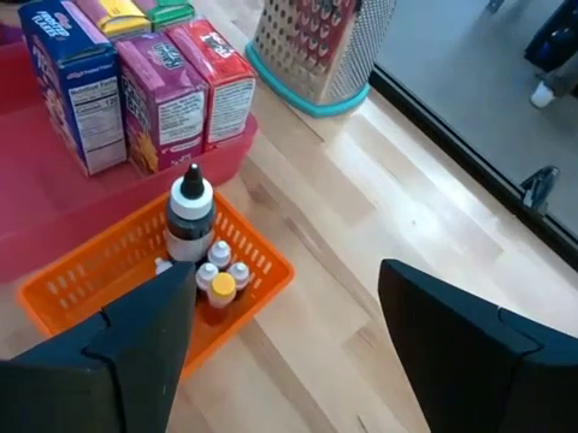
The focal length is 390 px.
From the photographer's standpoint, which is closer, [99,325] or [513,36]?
[99,325]

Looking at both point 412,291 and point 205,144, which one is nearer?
point 412,291

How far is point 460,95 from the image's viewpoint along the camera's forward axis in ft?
6.84

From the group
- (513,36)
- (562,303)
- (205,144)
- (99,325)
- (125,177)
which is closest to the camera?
(99,325)

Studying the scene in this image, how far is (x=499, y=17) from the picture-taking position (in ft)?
8.74

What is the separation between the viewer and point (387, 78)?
0.51 meters

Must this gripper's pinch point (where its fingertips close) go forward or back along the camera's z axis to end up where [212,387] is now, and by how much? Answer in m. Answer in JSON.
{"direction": "forward", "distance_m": 0.175}

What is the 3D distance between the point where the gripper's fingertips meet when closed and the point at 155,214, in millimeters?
213

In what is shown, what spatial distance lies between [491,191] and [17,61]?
50.5 cm

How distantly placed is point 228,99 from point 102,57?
92 mm

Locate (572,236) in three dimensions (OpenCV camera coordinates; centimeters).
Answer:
(30.0, 2.1, 43.6)

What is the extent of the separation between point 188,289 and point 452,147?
454 mm

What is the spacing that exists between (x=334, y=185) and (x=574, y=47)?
255.6 cm

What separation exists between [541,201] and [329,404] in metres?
0.32

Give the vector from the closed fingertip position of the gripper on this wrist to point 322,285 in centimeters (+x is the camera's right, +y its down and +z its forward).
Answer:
(2.6, 4.3, 24.0)

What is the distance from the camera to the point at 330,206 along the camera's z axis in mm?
400

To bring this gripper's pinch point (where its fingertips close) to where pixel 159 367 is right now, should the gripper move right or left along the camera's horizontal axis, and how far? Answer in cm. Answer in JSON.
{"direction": "left", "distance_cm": 2.8}

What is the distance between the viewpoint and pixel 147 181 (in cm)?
28.2

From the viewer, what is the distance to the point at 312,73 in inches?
17.17

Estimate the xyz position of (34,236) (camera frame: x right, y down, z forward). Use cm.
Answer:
(-16.7, 1.3, 24.4)

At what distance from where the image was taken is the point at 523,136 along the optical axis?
202.3cm

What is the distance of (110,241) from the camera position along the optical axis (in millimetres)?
270

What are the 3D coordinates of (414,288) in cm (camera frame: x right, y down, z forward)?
(2.8, 1.6, 9.0)

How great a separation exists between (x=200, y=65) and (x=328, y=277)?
0.21 metres

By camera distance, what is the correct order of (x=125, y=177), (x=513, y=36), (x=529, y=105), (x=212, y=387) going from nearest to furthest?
(x=212, y=387) < (x=125, y=177) < (x=529, y=105) < (x=513, y=36)

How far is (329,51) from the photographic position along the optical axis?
16.08 inches

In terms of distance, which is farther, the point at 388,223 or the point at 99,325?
the point at 388,223
